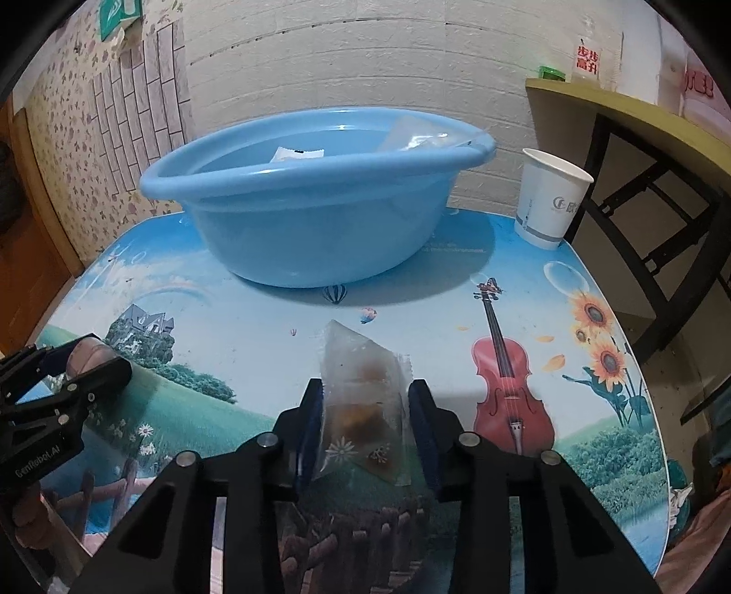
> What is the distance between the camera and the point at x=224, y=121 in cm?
58.4 cm
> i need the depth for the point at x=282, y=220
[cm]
12.0 cm
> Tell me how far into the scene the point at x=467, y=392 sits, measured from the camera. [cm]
13.2 cm
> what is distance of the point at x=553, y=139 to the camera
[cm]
47.6 cm
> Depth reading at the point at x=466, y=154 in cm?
10.5 cm
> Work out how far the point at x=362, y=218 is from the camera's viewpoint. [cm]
13.0 cm
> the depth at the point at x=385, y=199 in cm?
12.5 cm
